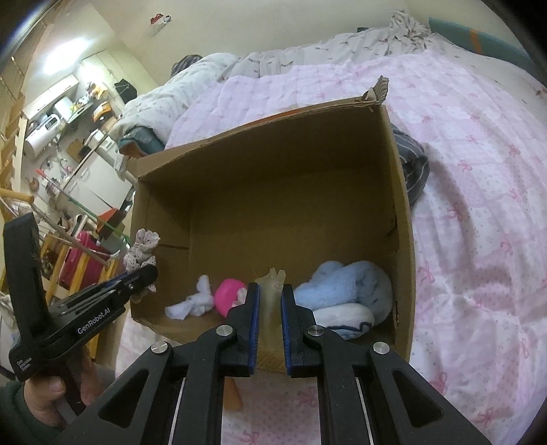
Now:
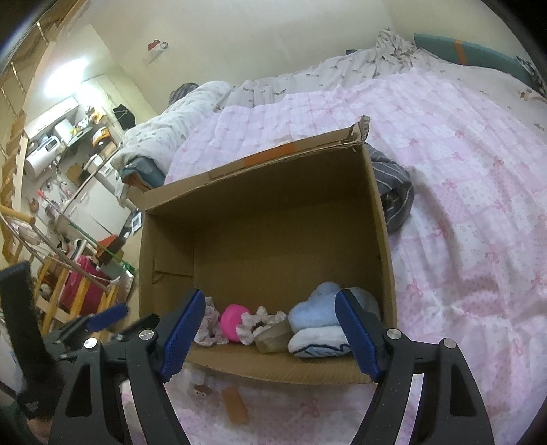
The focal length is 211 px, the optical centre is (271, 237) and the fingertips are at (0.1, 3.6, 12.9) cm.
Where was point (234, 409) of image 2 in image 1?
[227, 395]
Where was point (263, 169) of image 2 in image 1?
[268, 128]
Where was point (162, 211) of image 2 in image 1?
[156, 177]
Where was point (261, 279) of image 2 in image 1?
[261, 253]
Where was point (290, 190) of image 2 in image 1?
[296, 153]
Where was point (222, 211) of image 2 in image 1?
[221, 177]
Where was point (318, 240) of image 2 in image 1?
[324, 211]
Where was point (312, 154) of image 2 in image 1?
[324, 112]
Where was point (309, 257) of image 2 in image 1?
[313, 231]
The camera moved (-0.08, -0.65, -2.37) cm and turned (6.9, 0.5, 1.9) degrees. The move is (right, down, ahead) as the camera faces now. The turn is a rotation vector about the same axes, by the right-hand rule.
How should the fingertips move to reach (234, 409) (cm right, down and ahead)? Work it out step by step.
Same point in image 1: (227, 395)
Lens distortion: too large to triangulate
Depth ~ 18.7 cm
Right of the camera ~ -4.4 cm
Down from the camera ~ 20.7 cm
Offset = (right, down, depth) - fingertips = (-4.4, 20.7, 18.7) - (0.1, 3.6, 12.9) = (-4.5, 17.1, 5.8) cm
Would closing now pinch that exact spot? no
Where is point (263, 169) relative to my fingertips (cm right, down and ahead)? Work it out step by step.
Same point in image 1: (268, 128)
Lens distortion: too large to triangulate
Depth ~ 18.5 cm
Right of the camera ~ -0.8 cm
Down from the camera ~ -6.2 cm
Offset = (right, down, depth) - fingertips = (-0.8, -6.2, 18.5) - (0.1, 3.6, 12.9) = (-0.9, -9.8, 5.6) cm
Would closing now pinch that exact spot? no
